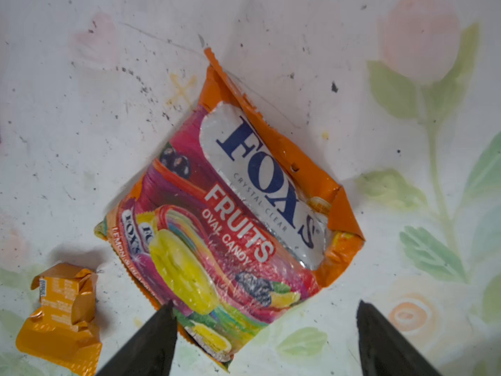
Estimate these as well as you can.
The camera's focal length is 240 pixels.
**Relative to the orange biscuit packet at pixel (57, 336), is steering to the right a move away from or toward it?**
Away from.

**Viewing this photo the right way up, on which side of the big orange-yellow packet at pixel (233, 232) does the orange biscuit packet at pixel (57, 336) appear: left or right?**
Left.

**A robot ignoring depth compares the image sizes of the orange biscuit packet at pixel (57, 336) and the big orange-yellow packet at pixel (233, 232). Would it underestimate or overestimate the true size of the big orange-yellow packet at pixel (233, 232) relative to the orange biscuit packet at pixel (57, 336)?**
Overestimate.

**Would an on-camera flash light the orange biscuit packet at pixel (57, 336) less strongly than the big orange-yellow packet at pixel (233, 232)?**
Yes.

